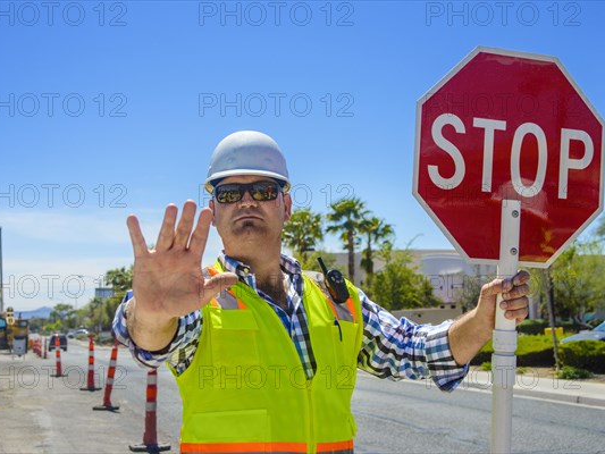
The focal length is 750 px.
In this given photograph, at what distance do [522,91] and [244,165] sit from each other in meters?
1.06

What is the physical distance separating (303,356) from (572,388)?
13920 millimetres

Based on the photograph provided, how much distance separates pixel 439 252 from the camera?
230ft

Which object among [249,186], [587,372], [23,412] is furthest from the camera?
[587,372]

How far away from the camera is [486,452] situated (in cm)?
862

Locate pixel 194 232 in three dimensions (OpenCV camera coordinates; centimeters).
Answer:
(-32, 1, 219)

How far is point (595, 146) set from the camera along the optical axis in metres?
2.70

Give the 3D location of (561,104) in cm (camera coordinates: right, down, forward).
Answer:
(93, -44, 268)

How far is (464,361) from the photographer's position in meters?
2.91

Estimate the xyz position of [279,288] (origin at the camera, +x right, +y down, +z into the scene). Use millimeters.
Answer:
(-89, 242, 2921)

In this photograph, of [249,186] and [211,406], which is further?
[249,186]

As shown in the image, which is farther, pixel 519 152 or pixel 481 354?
pixel 481 354

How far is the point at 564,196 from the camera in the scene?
2639mm

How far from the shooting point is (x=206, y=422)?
94.6 inches

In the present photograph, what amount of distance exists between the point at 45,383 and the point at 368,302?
56.1 feet

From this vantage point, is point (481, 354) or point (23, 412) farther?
point (481, 354)

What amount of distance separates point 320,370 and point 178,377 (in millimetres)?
489

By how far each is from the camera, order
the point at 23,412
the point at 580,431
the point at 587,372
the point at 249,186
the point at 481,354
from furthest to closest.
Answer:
the point at 481,354
the point at 587,372
the point at 23,412
the point at 580,431
the point at 249,186

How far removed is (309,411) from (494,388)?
617 mm

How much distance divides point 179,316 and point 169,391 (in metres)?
14.1

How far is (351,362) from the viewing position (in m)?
2.81

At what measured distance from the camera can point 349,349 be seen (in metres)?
2.81

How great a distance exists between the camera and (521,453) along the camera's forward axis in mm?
8538
